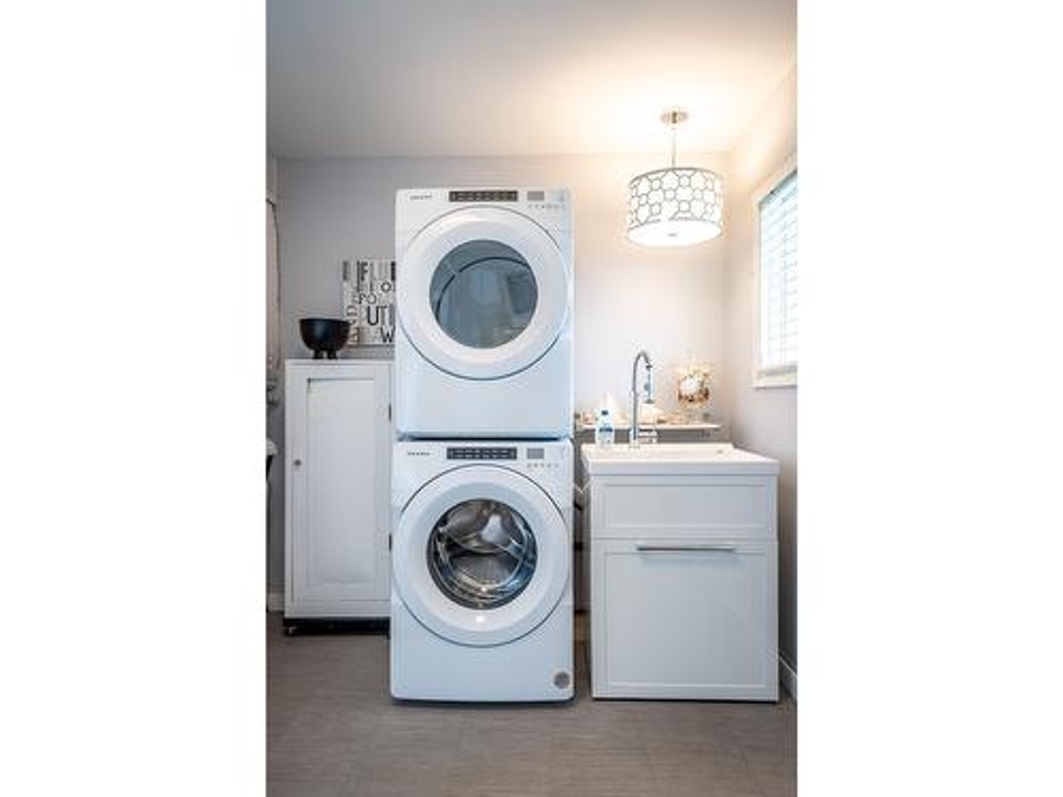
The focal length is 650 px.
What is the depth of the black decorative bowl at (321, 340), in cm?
322.5
